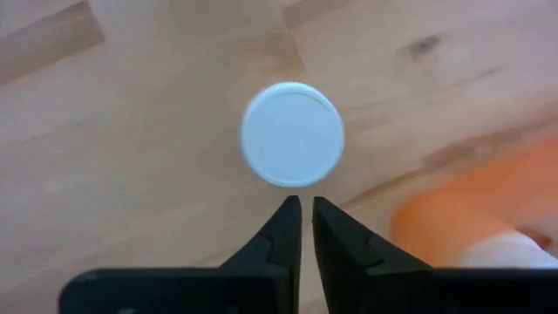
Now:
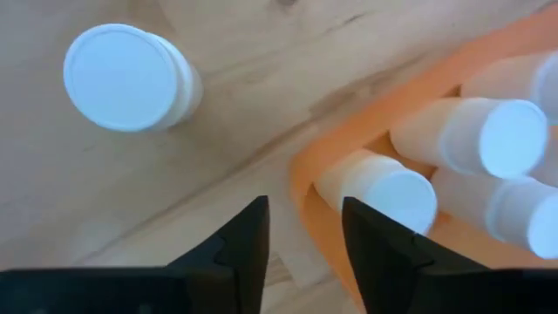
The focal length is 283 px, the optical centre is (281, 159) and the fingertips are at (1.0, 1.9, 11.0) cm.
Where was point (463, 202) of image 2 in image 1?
out of view
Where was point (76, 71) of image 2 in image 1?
[253, 126]
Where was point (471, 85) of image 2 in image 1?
out of view
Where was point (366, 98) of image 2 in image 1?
[485, 156]
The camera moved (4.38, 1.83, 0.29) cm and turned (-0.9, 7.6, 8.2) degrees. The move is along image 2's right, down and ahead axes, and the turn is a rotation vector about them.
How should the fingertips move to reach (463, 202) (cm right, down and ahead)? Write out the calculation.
Same point in image 1: out of view, so can't triangulate
Depth ≈ 17.3 cm
Right of the camera = (x − centre x) × depth / focal length = (463 − 281) × 17.3 / 283 = 11.1 cm
Down from the camera = (y − centre y) × depth / focal length = (202 − 159) × 17.3 / 283 = 2.6 cm
From the fingertips = (right, down, depth) − fingertips = (11.1, 2.6, 17.3) − (1.0, 1.9, 11.0) = (10.1, 0.7, 6.3) cm
Between the fingers? no
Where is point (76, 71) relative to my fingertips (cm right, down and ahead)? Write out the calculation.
Same point in image 1: (253, 126)
Lens distortion: small
Corrected for the turn = (253, 126) rotated by (0.9, -7.6, -8.2) degrees = (209, 128)
Shift in x = 209 − 76 = 133 px
Pixels from centre = 209 − 281 = -72 px
Depth = (focal length × move right − pixels from centre × move ahead) / shift = (283 × 4.38 − (-72) × 0.29) / 133 = (1239.54 − (-20.88)) / 133 = 1260.42 / 133 = 9.5 cm
Right of the camera ≈ -7.0 cm
Down from the camera ≈ -3.0 cm
From the fingertips = (right, down, depth) − fingertips = (-7.0, -3.0, 9.5) − (1.0, 1.9, 11.0) = (-8.0, -4.9, -1.5) cm
Between the fingers? no
